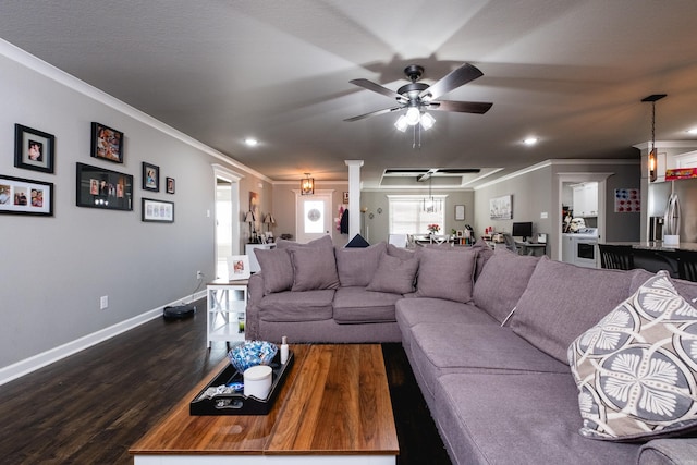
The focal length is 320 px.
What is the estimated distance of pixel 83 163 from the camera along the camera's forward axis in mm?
2959

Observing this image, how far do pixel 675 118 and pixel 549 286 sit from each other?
4.14 metres

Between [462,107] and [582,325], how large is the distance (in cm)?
204

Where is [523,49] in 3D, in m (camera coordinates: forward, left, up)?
(2.42, -1.33, 1.39)

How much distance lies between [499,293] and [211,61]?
2804 millimetres

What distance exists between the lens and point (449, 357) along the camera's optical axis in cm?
149

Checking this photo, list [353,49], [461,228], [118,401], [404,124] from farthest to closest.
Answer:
[461,228]
[404,124]
[353,49]
[118,401]

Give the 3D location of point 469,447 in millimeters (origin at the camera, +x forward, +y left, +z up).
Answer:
(947, -362, -639)

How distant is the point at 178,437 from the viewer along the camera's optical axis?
1.08 metres

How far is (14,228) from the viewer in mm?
2391

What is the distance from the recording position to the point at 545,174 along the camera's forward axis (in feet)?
21.5

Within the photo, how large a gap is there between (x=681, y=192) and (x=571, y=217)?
11.8 feet

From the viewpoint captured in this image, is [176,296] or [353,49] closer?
[353,49]

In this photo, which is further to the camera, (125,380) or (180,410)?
(125,380)

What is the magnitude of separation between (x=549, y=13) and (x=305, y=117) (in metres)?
2.53

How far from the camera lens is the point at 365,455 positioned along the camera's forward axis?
1.02m

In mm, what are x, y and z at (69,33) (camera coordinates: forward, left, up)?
(2182, 1919, 1369)

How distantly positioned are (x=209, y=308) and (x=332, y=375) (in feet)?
5.93

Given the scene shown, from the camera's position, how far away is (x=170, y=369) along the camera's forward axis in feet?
8.17

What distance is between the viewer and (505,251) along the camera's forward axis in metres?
2.50

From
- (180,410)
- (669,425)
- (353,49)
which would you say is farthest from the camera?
(353,49)

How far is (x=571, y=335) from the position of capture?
1.40m

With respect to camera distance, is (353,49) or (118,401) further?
(353,49)
